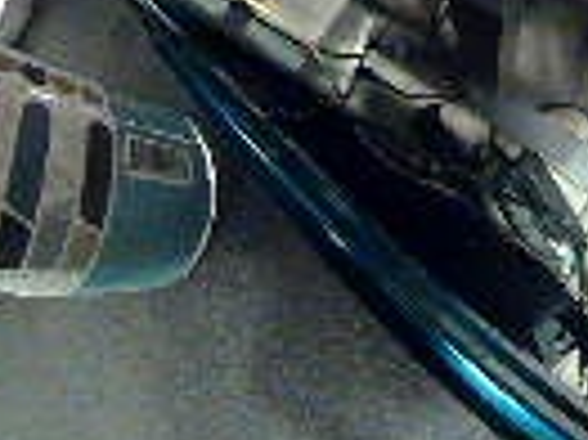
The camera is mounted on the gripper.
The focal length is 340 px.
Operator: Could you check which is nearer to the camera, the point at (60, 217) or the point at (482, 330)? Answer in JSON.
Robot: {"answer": "point at (60, 217)"}
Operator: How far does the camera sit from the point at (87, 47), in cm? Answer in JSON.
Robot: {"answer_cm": 18.8}
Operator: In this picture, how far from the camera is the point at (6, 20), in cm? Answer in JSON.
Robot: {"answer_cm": 24.3}
